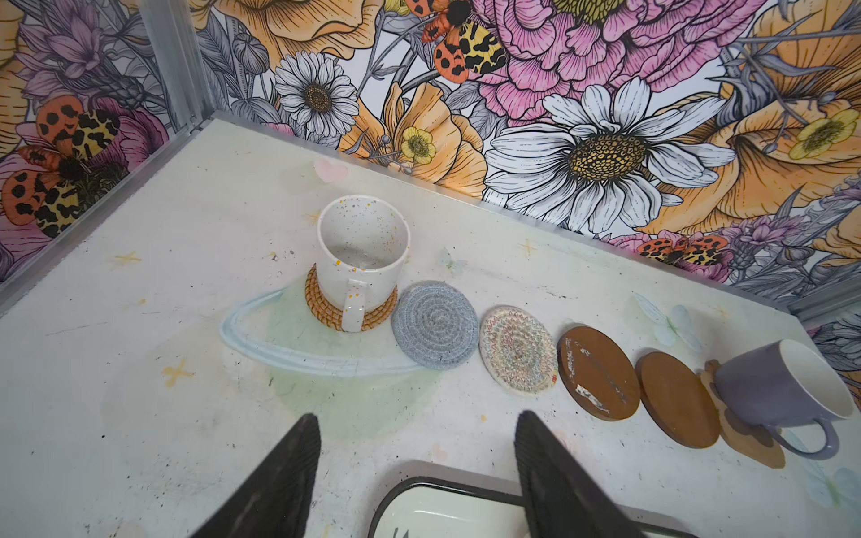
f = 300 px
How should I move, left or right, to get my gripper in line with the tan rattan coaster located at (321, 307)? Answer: Left.
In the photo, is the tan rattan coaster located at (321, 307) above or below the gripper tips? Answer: Above.
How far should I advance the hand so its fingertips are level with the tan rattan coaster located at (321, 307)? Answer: 21.6 centimetres.
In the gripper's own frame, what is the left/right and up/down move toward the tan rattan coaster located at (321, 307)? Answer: 10.5 centimetres left and 10.7 centimetres down.
